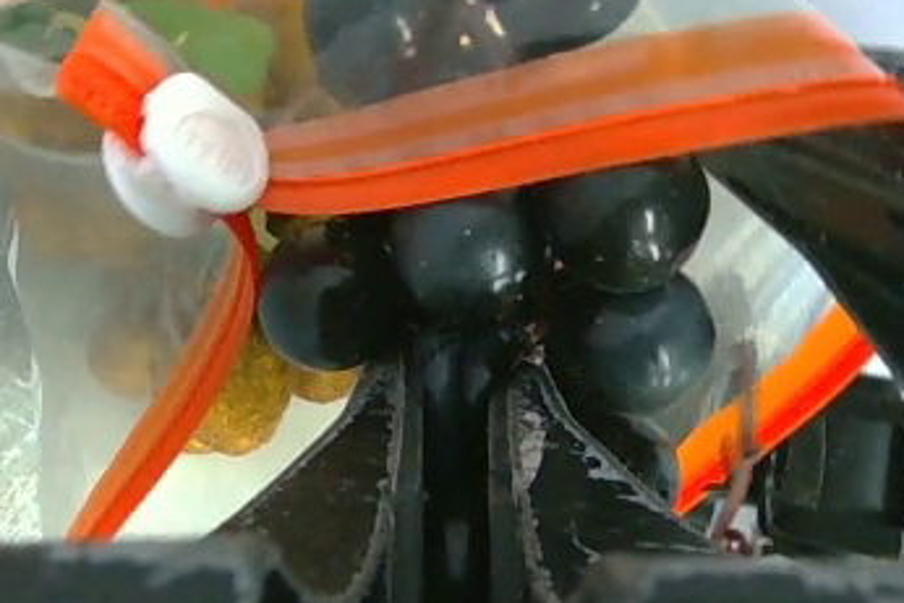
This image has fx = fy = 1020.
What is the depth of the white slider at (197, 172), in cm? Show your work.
Real span ≈ 1.4 cm
Edge pixels: (144, 120), (237, 212)
Apparent span = sqrt((237 - 144)^2 + (212 - 120)^2) = 131 px
Distance from the camera = focal length * real span / apparent span = 1020 * 1.4 / 131 = 10.9 cm
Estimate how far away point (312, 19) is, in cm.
12.5
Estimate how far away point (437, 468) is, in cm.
11.4
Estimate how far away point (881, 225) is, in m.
0.119
